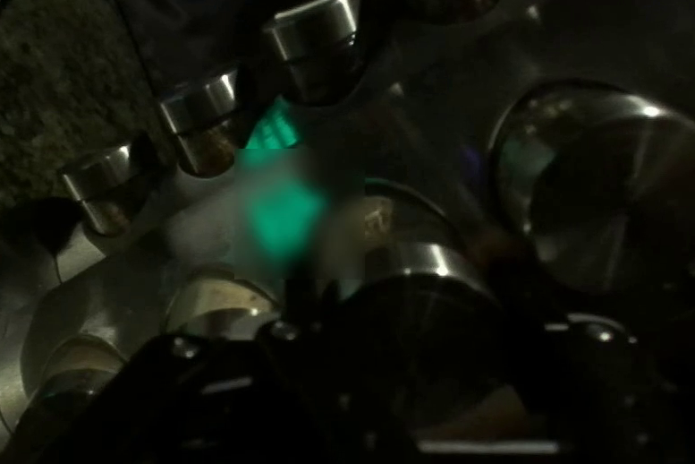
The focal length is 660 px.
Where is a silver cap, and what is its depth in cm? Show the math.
Position in the image: (303, 29)
Edge pixels: (267, 43), (360, 8)
Span in pixels = √((360 - 267)² + (43 - 8)²) = 99 px
True span ≈ 3.7 cm
Distance = focal length × true span / span in pixels = 660 × 3.7 / 99 = 24.7 cm
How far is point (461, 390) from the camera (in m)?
0.154
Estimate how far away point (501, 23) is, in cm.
22.6
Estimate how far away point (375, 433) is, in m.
0.090
